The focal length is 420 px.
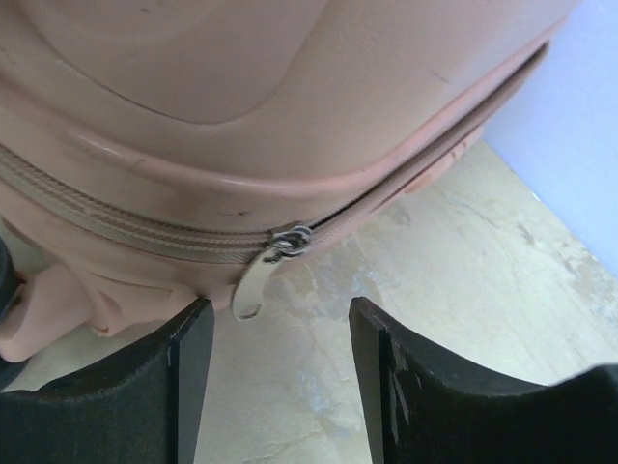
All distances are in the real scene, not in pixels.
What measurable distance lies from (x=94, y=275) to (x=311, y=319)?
148 mm

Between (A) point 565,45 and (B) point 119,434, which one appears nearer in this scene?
(B) point 119,434

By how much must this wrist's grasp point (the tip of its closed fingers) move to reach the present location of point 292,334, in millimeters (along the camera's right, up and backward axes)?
(0, -30, -91)

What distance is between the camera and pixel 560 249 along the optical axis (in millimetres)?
427

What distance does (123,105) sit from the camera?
0.229 feet

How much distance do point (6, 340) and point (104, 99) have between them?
11.0 centimetres

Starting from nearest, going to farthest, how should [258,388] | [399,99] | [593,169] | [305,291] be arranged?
[399,99] → [258,388] → [305,291] → [593,169]

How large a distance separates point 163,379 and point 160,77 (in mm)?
58

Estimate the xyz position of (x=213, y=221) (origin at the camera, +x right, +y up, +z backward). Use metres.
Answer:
(-0.022, 0.002, -0.095)

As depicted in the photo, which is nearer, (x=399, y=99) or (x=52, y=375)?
(x=399, y=99)

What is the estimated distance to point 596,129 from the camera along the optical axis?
39.7 centimetres

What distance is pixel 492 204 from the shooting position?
0.405m

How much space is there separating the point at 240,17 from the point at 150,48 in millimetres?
14

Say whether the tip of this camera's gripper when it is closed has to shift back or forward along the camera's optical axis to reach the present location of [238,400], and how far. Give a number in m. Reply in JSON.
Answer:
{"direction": "forward", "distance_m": 0.059}

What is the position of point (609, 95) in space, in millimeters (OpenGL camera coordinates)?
(262, 119, -379)

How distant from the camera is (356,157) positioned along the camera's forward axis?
10.0 cm

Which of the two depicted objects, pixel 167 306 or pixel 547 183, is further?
pixel 547 183

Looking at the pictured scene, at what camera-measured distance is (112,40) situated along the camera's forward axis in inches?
2.40

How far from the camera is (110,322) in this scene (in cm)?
15.3

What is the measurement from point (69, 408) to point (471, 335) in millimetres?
305

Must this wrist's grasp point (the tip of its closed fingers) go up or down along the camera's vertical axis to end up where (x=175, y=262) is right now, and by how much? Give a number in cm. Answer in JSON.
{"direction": "up", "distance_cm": 2.0}

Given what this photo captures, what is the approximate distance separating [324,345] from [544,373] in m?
0.197

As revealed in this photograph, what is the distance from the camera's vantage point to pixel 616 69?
0.366 metres

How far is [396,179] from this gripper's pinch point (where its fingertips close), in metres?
0.063

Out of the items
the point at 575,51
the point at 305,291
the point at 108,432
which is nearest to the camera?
the point at 108,432

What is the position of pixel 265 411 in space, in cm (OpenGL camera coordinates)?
(-2.3, -9.1, -21.1)

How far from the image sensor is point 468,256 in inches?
13.77
